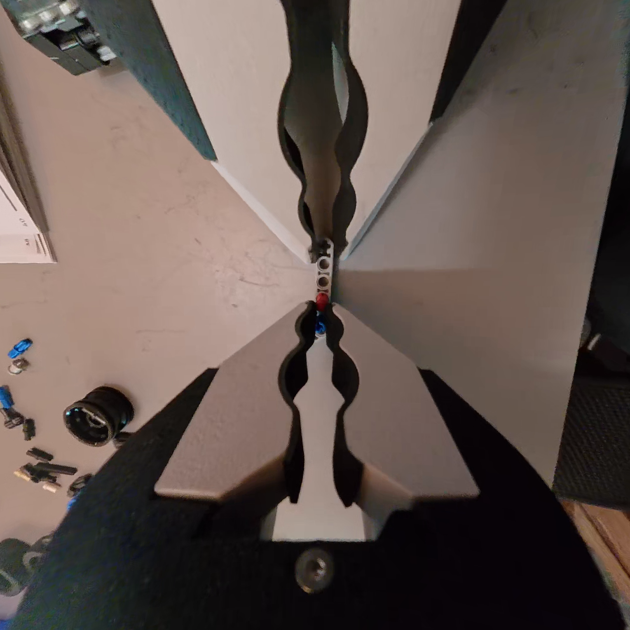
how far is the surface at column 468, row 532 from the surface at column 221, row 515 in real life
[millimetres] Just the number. 44
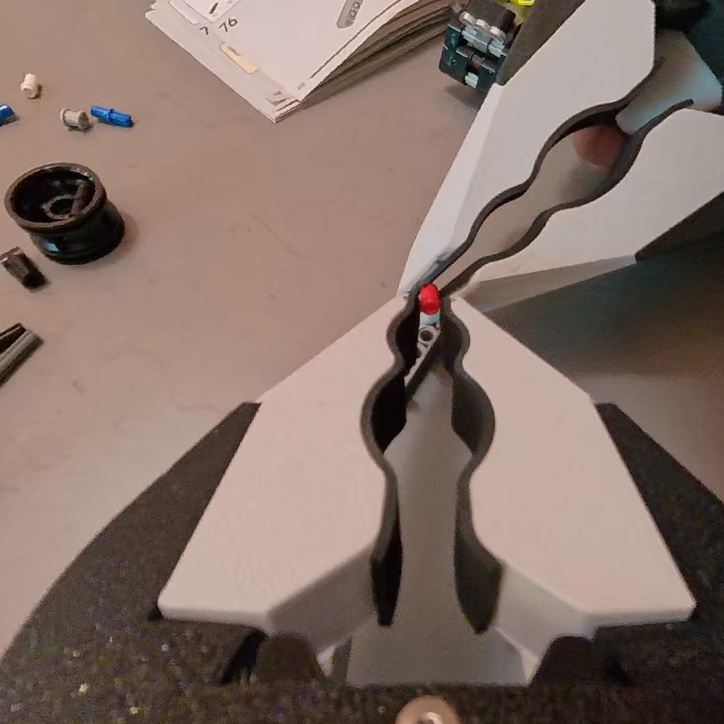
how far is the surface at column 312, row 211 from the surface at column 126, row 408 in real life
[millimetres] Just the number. 101
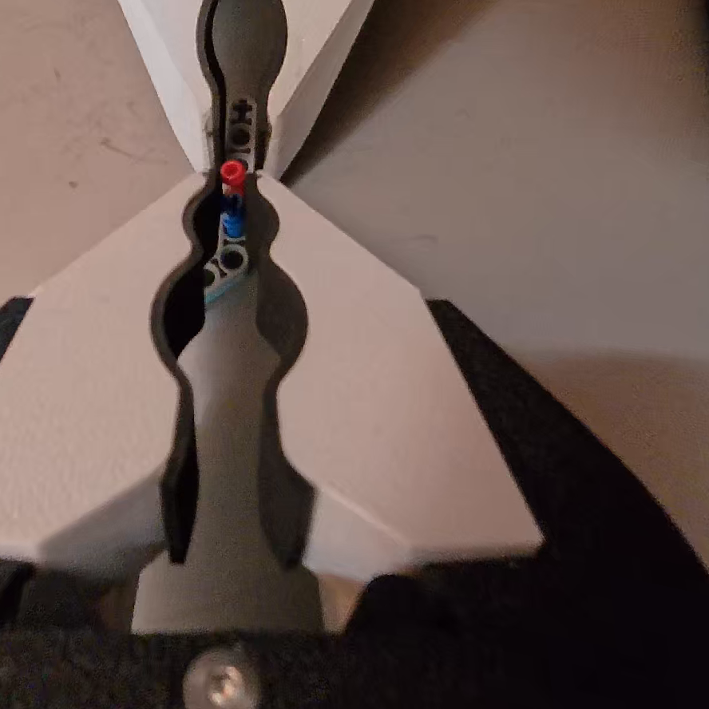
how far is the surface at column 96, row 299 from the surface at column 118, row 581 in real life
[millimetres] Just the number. 40
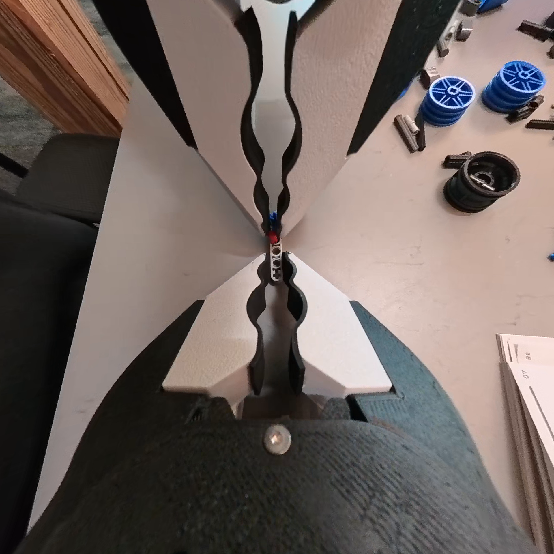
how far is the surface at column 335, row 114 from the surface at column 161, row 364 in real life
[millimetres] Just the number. 96
